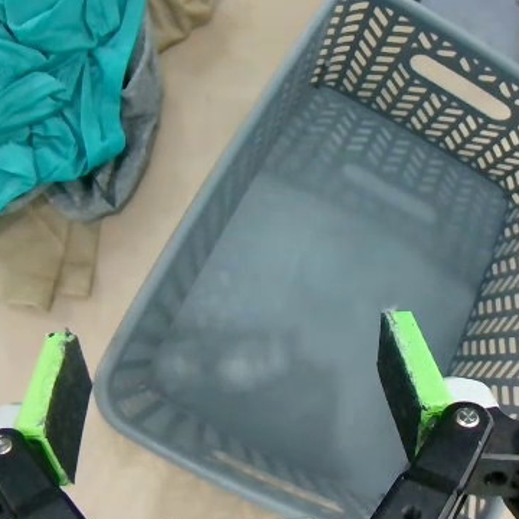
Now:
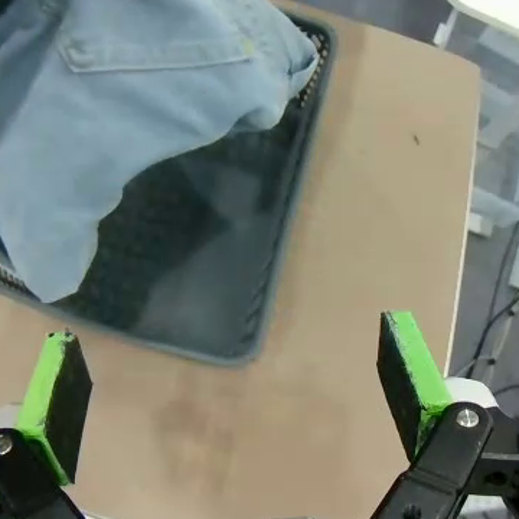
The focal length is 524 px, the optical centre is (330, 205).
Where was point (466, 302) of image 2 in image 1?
hidden
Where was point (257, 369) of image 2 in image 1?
hidden
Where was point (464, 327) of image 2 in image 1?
hidden
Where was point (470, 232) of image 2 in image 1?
out of view
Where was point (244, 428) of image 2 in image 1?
out of view
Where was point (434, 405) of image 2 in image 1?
on the gripper
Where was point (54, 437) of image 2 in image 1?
on the gripper
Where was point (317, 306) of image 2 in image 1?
hidden
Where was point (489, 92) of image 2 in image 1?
out of view
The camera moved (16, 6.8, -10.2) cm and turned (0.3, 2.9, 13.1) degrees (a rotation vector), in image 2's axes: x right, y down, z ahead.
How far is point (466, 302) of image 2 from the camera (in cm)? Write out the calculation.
Match in image 1: hidden, so can't triangulate
Depth by eye ≈ 153.2 cm
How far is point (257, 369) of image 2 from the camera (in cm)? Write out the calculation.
Match in image 1: hidden, so can't triangulate
Depth by eye ≈ 45.7 cm
